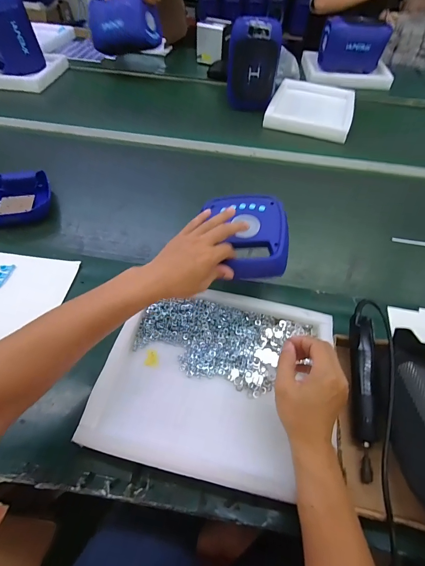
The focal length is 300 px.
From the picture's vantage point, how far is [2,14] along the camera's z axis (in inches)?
40.59

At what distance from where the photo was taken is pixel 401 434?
432 mm

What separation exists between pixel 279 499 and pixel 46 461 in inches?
12.79

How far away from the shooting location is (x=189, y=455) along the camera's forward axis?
17.07 inches

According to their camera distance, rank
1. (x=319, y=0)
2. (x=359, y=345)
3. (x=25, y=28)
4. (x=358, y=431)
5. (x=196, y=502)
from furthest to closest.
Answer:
1. (x=319, y=0)
2. (x=25, y=28)
3. (x=359, y=345)
4. (x=358, y=431)
5. (x=196, y=502)

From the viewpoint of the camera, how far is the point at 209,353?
19.99 inches

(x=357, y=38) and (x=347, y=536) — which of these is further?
(x=357, y=38)

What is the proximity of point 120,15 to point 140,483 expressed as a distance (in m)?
1.469

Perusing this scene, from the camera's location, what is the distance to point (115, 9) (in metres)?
1.100

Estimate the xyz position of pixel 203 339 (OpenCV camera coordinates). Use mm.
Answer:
(-15, 99, 521)

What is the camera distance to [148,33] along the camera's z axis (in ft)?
3.749

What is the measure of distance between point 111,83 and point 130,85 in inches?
3.25

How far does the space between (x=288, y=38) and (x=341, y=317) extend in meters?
2.546

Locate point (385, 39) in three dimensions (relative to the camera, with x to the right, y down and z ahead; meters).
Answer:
(0.675, -0.954, 1.169)

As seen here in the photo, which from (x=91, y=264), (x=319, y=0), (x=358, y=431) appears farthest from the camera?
(x=319, y=0)

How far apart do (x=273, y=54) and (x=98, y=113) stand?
79.8cm

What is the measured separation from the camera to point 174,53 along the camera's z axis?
4.814ft

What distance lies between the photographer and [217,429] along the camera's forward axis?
0.453 m

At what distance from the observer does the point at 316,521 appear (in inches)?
13.21

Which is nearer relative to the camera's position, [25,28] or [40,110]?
[25,28]

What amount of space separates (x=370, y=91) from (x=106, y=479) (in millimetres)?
1585

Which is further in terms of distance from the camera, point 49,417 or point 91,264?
point 91,264

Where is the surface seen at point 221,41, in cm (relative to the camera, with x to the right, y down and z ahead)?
(3.9, -101.1, 124.9)
